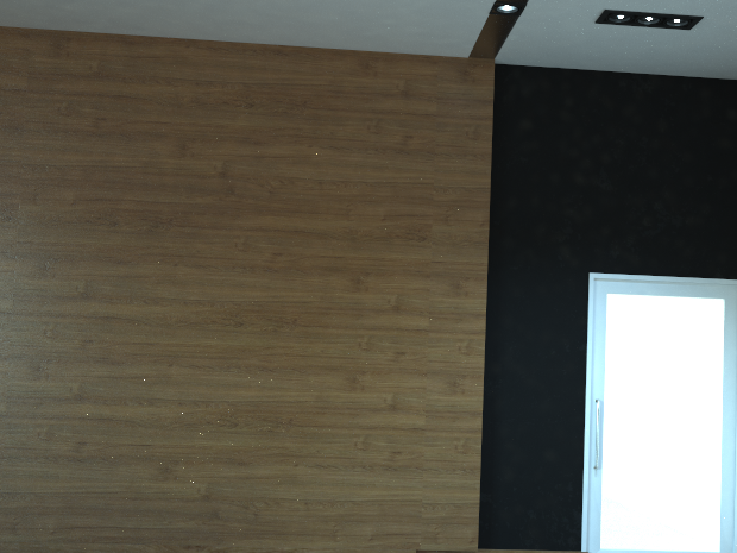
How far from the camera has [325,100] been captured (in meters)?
7.75

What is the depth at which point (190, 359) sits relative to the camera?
7553 mm

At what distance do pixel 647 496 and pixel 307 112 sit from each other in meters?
3.80

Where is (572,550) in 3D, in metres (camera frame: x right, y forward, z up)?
(1.50, 7.66, -2.02)

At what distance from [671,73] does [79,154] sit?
442 centimetres

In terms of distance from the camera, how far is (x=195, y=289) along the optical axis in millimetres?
7595

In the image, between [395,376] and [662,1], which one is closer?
[662,1]

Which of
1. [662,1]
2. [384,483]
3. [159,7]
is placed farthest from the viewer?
[384,483]

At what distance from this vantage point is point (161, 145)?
7.67m

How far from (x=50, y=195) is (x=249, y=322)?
5.46 ft

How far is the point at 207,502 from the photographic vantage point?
7.48 metres

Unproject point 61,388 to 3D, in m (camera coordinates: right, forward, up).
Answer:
(-2.15, 7.49, -0.78)

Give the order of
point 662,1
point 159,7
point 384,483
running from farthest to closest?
point 384,483, point 159,7, point 662,1

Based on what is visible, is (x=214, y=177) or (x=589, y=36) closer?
(x=589, y=36)

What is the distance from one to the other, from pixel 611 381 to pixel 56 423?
4022mm

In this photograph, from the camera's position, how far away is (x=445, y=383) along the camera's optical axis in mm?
7620

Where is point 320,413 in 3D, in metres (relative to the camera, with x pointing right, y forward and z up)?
(-0.34, 7.56, -0.98)

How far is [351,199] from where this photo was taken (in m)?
7.70

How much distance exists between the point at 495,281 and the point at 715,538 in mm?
2539

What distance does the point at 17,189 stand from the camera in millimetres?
7599

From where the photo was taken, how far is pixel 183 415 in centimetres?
752

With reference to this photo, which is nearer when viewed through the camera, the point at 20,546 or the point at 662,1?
the point at 662,1

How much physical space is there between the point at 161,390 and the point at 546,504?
291 cm
